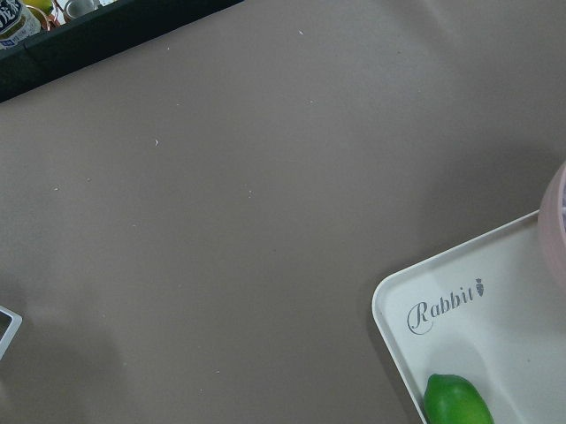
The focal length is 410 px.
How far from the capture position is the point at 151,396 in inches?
15.23

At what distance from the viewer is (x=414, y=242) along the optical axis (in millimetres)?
421

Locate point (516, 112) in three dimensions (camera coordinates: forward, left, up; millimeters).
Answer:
(459, -260, 114)

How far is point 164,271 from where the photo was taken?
419 mm

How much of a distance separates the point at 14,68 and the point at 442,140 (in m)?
0.482

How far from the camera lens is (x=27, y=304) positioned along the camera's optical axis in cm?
41.4

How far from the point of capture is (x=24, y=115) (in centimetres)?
47.5

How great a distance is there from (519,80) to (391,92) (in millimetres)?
148

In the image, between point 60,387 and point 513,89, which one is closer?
point 60,387

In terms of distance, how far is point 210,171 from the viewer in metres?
0.449

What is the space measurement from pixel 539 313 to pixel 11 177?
1.864 ft

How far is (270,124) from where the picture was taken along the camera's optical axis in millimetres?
463

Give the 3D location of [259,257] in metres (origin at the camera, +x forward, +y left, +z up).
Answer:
(0.421, 0.024, -0.044)

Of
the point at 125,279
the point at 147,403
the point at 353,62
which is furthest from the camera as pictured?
the point at 353,62

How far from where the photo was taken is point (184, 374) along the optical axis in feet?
1.284

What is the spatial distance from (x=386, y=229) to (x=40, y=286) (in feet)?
1.178

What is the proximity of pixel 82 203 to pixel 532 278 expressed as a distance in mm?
470

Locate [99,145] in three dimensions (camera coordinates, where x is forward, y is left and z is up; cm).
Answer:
(46.1, 20.6, 7.8)

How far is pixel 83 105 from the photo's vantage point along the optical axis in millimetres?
476

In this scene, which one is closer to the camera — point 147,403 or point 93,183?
point 147,403

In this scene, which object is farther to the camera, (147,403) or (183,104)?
(183,104)

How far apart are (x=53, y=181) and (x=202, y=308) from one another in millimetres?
220

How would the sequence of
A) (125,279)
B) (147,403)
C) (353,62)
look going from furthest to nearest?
(353,62) > (125,279) > (147,403)
